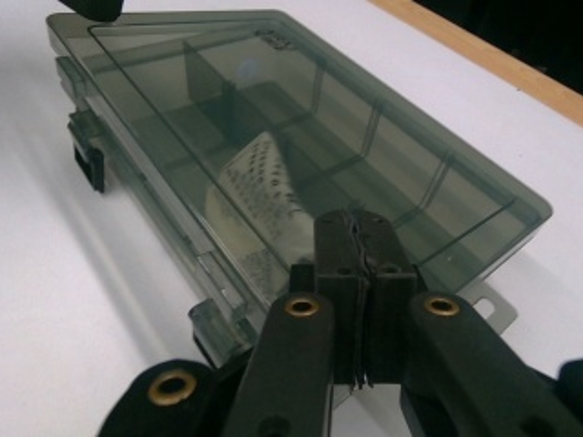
Input: Where along the depth axis is the box at (294,148), counting from the camera? No need to be exact.
Output: About 0.23m.
Input: Where along the depth axis is point (509,275), counting from the camera? No need to be exact.
Output: About 0.19m.
Input: Where along the depth axis is point (367,33), counting from the camera? No need to be exact.
Output: About 0.35m.
